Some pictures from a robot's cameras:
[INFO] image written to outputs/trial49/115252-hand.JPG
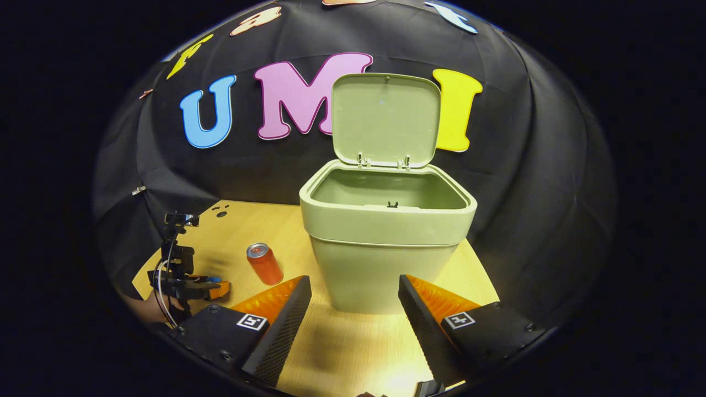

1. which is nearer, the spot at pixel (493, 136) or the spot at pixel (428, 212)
The spot at pixel (428, 212) is in front.
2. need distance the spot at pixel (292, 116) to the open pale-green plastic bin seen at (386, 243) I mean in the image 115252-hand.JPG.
About 48.3 centimeters.
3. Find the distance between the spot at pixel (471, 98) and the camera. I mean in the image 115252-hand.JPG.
33.4 centimeters from the camera.
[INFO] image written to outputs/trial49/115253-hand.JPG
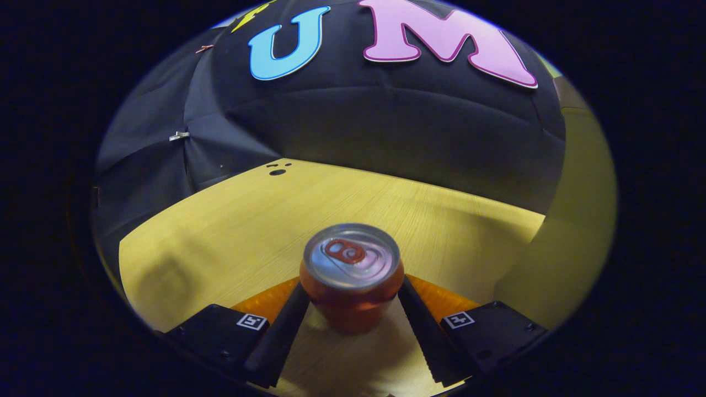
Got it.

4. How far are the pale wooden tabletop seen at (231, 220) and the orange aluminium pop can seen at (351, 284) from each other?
Around 33.0 centimeters.
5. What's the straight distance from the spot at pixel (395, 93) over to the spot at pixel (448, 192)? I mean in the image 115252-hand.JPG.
Around 20.3 centimeters.
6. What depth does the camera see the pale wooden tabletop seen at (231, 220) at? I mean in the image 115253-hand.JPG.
It's 30.0 centimeters away.
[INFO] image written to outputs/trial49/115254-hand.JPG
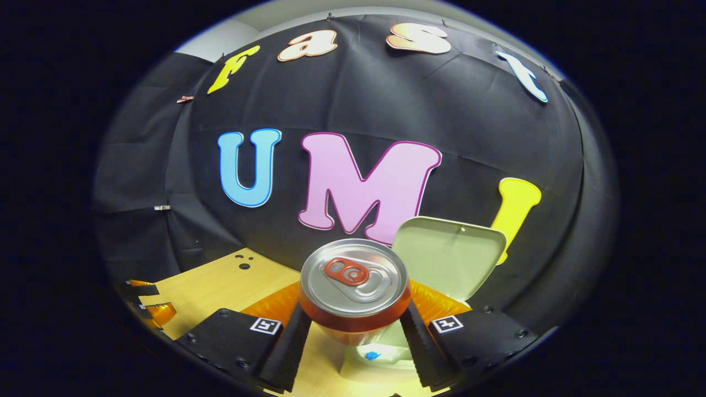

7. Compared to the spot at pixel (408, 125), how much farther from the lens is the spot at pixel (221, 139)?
13.5 centimeters.
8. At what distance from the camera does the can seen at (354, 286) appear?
It's about 7.3 centimeters away.
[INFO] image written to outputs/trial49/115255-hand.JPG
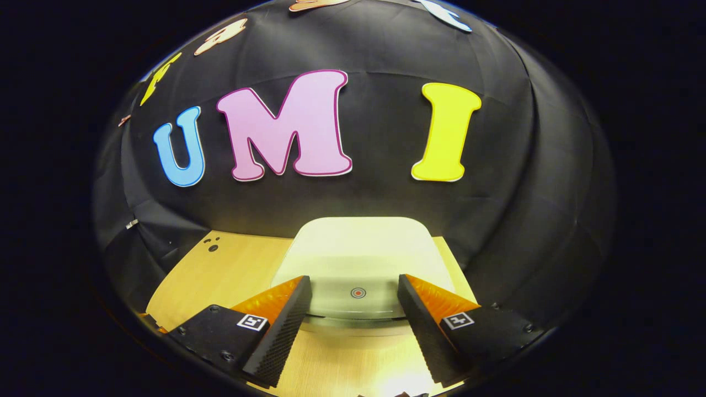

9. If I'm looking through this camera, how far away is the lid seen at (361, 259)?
Depth: 20.2 centimeters.
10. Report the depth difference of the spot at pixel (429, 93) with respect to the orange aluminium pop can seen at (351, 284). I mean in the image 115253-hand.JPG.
The spot at pixel (429, 93) is farther by 18.0 centimeters.
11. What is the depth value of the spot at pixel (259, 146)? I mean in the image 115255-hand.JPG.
Roughly 39.3 centimeters from the viewpoint.
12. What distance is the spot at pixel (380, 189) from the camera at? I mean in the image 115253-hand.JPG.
Close to 41.6 centimeters.
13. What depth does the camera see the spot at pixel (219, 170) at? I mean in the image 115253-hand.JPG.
67.7 centimeters or so.
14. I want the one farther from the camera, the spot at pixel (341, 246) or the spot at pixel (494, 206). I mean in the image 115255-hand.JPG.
I'd go with the spot at pixel (494, 206).
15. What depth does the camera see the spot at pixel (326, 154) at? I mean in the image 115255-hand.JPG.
Roughly 41.1 centimeters from the viewpoint.
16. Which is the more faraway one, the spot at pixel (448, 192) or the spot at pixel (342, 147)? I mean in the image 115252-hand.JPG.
Farther: the spot at pixel (342, 147)
